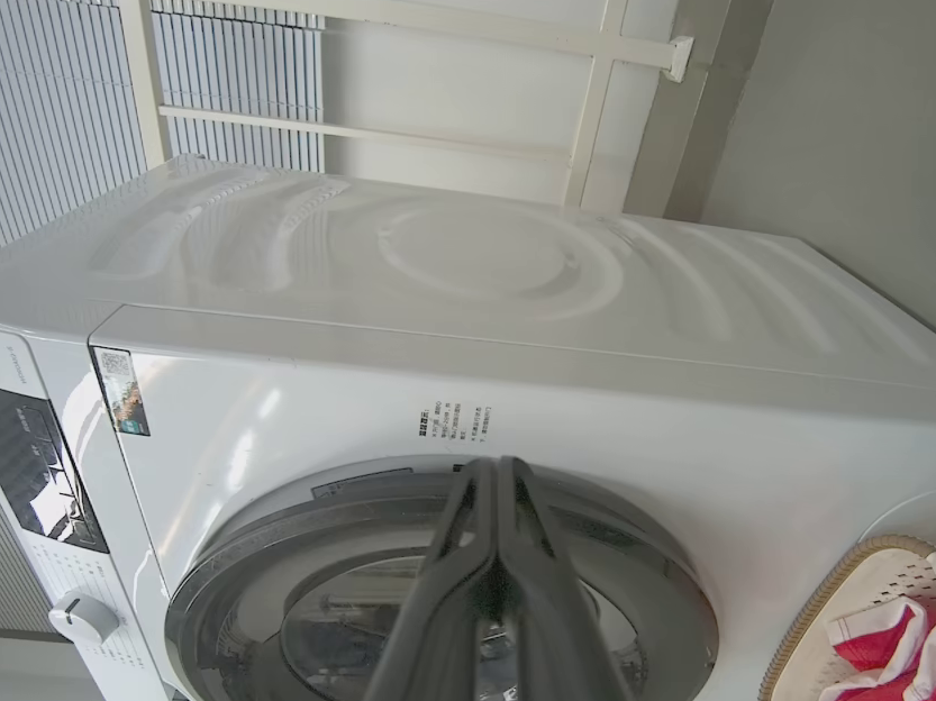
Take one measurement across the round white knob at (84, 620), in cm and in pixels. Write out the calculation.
Actual span ≈ 5.5 cm
Edge pixels: (61, 599), (104, 638)
Span in pixels = √((104 - 61)² + (638 - 599)²) = 58 px
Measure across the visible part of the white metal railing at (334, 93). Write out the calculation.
Actual span ≈ 88.9 cm
Edge pixels: (134, 93), (606, 93)
Span in pixels = 606 - 134 = 472 px
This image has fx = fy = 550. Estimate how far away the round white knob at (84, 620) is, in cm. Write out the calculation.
Depth = focal length × actual span / span in pixels = 550 × 5.5 / 58 = 52.2 cm
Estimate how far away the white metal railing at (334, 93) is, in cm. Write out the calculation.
Depth = focal length × actual span / span in pixels = 550 × 88.9 / 472 = 103.6 cm
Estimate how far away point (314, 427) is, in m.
0.40
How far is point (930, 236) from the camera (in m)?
0.55
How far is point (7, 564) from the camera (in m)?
1.87
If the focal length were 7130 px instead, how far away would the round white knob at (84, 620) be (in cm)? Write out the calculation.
Depth = focal length × actual span / span in pixels = 7130 × 5.5 / 58 = 676.1 cm
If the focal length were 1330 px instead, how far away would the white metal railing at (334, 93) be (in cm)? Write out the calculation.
Depth = focal length × actual span / span in pixels = 1330 × 88.9 / 472 = 250.5 cm
